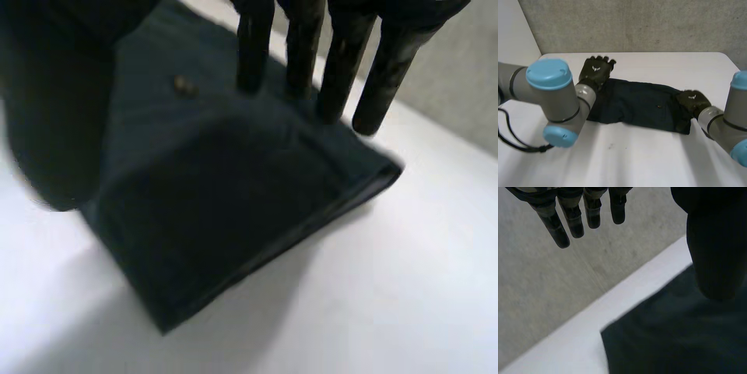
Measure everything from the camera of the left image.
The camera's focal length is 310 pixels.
The range from the camera to the spot at (488,118) is 540 millimeters.
The depth of the spot at (478,124) is 551 millimeters.
Measured point to point, the spot at (479,19) and the spot at (441,97) are 128 millimeters apart.
Straight-line distance, the spot at (488,118) to the spot at (467,25): 164 millimeters.
